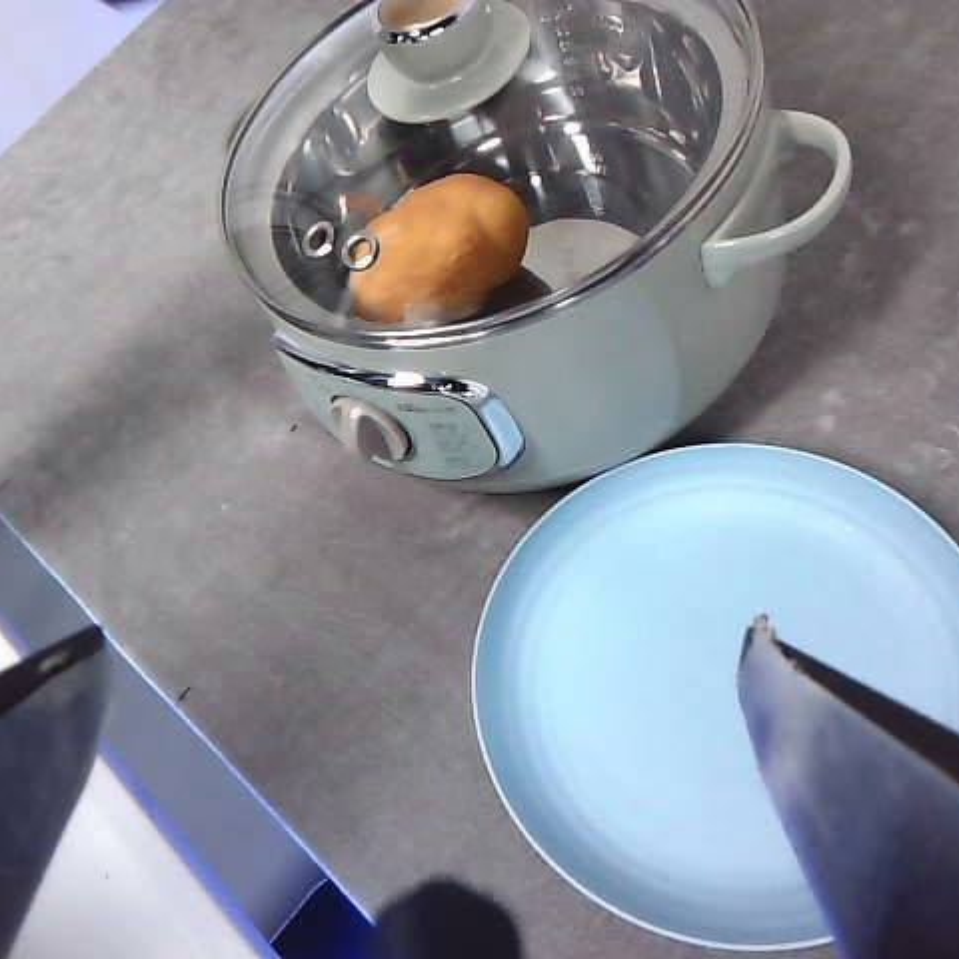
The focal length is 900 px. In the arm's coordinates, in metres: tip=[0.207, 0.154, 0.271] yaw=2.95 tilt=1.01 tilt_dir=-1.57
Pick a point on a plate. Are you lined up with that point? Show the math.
Plate: at (620, 760)
Where the gripper would land, going straight down: (619, 922)
Gap right in the picture: about 0.005 m
Gap up in the picture: about 0.061 m
Picture right, in the arm's axes = (cos(yaw), sin(yaw)) = (cos(2.95), sin(2.95)) = (-0.982, 0.190)
Picture up, in the arm's axes = (-sin(yaw), cos(yaw)) = (-0.190, -0.982)
Move = gap right * picture right + gap up * picture up = 0.005 * (-0.982, 0.190) + 0.061 * (-0.190, -0.982) = (-0.017, -0.059) m
New position = tip + move = (0.207, 0.154) + (-0.017, -0.059) = (0.190, 0.095) m
Length of the move = sqrt((-0.017)^2 + (-0.059)^2) = 0.061 m
Lined up (within 0.02 m)? 0.061 >= 0.02, so no
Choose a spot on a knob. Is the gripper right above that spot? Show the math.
Knob: at (370, 430)
Where the gripper would land, going straight down: (619, 922)
Gap right in the picture: about -0.077 m
Gap up in the picture: about 0.183 m
Picture right, in the arm's axes = (cos(yaw), sin(yaw)) = (cos(2.95), sin(2.95)) = (-0.982, 0.190)
Picture up, in the arm's axes = (-sin(yaw), cos(yaw)) = (-0.190, -0.982)
Move = gap right * picture right + gap up * picture up = -0.077 * (-0.982, 0.190) + 0.183 * (-0.190, -0.982) = (0.041, -0.194) m
New position = tip + move = (0.207, 0.154) + (0.041, -0.194) = (0.248, -0.040) m
Length of the move = sqrt(0.041^2 + (-0.194)^2) = 0.198 m
Lined up (within 0.02 m)? 0.198 >= 0.02, so no
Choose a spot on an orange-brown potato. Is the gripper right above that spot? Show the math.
Orange-brown potato: at (456, 234)
Where the gripper would land, going straight down: (619, 922)
Gap right in the picture: about -0.033 m
Gap up in the picture: about 0.269 m
Picture right, in the arm's axes = (cos(yaw), sin(yaw)) = (cos(2.95), sin(2.95)) = (-0.982, 0.190)
Picture up, in the arm's axes = (-sin(yaw), cos(yaw)) = (-0.190, -0.982)
Move = gap right * picture right + gap up * picture up = -0.033 * (-0.982, 0.190) + 0.269 * (-0.190, -0.982) = (-0.019, -0.270) m
New position = tip + move = (0.207, 0.154) + (-0.019, -0.270) = (0.188, -0.116) m
Length of the move = sqrt((-0.019)^2 + (-0.270)^2) = 0.271 m
Lined up (within 0.02 m)? 0.271 >= 0.02, so no
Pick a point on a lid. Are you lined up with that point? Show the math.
Lid: at (606, 110)
Where the gripper would land, going straight down: (619, 922)
Gap right in the picture: about 0.041 m
Gap up in the picture: about 0.353 m
Picture right, in the arm's axes = (cos(yaw), sin(yaw)) = (cos(2.95), sin(2.95)) = (-0.982, 0.190)
Picture up, in the arm's axes = (-sin(yaw), cos(yaw)) = (-0.190, -0.982)
Move = gap right * picture right + gap up * picture up = 0.041 * (-0.982, 0.190) + 0.353 * (-0.190, -0.982) = (-0.107, -0.339) m
New position = tip + move = (0.207, 0.154) + (-0.107, -0.339) = (0.100, -0.185) m
Length of the move = sqrt((-0.107)^2 + (-0.339)^2) = 0.355 m
Lined up (within 0.02 m)? 0.355 >= 0.02, so no
